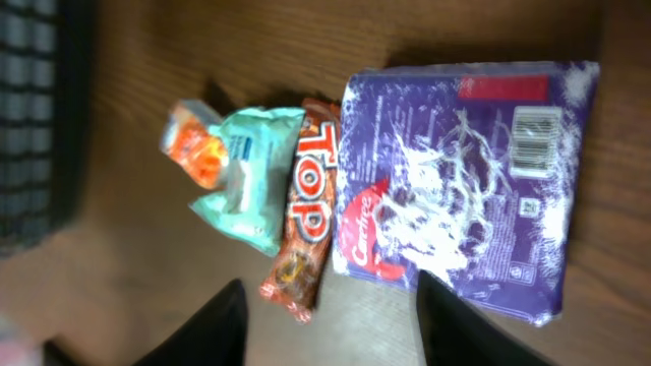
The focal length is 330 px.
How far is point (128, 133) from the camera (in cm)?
37.1
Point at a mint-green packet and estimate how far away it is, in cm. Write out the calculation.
Pixel: (242, 209)
Opposite edges: (233, 237), (256, 108)
Size in the image = sqrt((256 - 233)**2 + (237 - 108)**2) = 131 px
Real size ~ 10.6 cm
Distance = focal length * real size / size in the image = 330 * 10.6 / 131 = 26.7 cm
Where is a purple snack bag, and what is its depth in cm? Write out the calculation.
Pixel: (462, 132)
Opposite edges: (339, 157), (574, 195)
Size in the image = sqrt((574 - 339)**2 + (195 - 157)**2) = 238 px
Real size ~ 11.8 cm
Distance = focal length * real size / size in the image = 330 * 11.8 / 238 = 16.4 cm
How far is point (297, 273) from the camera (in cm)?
26.2
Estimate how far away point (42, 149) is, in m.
0.363
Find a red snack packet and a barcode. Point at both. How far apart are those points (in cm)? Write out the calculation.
Red snack packet: at (288, 288), depth ~ 26.5 cm
Barcode: at (534, 130), depth ~ 15.1 cm
Difference across the image ~ 16.6 cm
Depth difference = 26.5 - 15.1 = 11.4 cm
Distance = sqrt(difference across the image**2 + depth difference**2) = sqrt(16.6**2 + 11.4**2) = 20.1 cm
